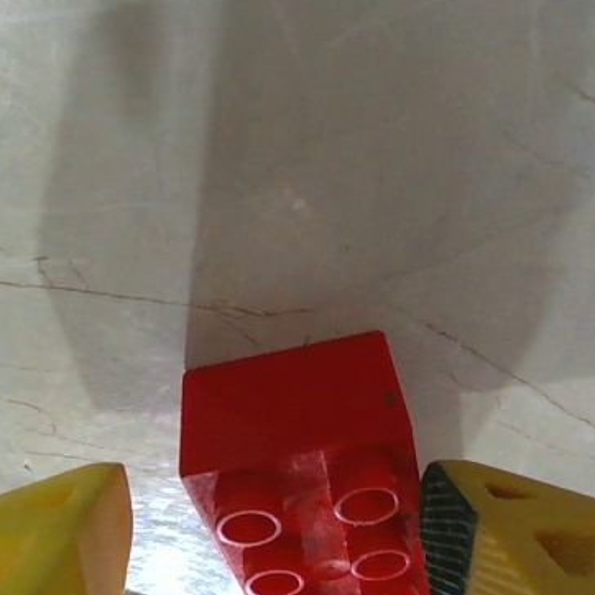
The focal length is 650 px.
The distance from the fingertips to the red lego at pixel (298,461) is 0.01 m.
